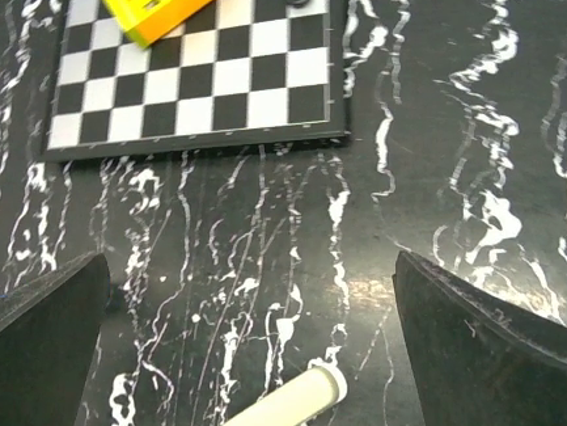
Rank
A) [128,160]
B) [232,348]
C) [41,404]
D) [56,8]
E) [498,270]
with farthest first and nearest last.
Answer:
[56,8] → [128,160] → [232,348] → [498,270] → [41,404]

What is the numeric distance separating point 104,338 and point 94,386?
4.1cm

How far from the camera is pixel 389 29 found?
0.465 meters

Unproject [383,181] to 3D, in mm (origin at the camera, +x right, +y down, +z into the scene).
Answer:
(82, -26, 433)

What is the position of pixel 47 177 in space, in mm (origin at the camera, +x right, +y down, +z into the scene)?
(-248, -37, 524)

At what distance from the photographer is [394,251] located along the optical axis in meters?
0.417

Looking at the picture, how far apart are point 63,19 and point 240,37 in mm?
219

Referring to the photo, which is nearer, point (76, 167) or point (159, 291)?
point (159, 291)

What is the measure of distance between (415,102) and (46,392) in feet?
1.299

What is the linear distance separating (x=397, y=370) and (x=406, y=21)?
0.983 feet

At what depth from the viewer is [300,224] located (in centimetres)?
44.2

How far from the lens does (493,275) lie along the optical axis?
1.293 feet

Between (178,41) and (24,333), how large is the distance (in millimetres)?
449

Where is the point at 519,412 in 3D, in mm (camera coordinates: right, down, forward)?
(38, 32, 84)

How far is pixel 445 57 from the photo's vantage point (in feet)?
1.462

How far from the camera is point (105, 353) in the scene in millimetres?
459

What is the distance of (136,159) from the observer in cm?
50.1

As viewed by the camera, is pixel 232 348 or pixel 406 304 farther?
pixel 232 348

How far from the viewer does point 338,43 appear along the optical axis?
1.484 feet

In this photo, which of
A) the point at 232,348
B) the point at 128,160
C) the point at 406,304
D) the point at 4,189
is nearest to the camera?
the point at 406,304

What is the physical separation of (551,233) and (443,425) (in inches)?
12.62

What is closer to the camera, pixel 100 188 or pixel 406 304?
pixel 406 304

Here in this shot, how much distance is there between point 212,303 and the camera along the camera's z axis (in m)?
0.445
